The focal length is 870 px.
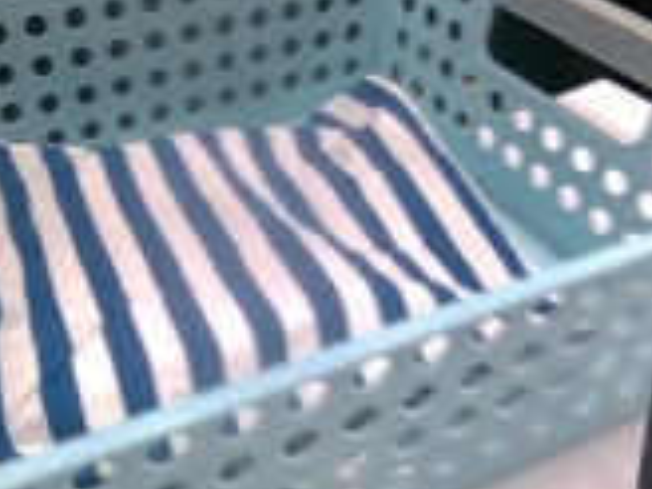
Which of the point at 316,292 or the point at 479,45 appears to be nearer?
the point at 316,292

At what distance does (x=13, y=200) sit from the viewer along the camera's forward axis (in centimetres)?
24.5

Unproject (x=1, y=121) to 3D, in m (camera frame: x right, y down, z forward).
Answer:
(-0.123, -0.047, 0.317)

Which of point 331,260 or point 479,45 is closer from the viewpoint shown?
point 331,260

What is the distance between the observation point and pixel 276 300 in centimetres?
23.4

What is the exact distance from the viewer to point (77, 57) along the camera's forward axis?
12.87 inches

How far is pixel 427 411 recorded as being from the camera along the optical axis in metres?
0.201

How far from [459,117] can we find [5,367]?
0.216 m

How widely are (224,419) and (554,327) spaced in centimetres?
8.2

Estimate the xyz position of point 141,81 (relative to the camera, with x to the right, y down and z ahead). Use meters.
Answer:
(-0.074, -0.065, 0.341)

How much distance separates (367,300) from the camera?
24.0 cm

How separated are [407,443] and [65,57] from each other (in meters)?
0.199

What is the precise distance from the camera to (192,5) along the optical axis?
337 mm

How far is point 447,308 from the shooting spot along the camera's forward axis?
177 mm

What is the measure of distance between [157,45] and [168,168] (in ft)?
0.278

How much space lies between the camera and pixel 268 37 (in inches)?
14.19

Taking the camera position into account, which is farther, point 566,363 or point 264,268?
point 264,268
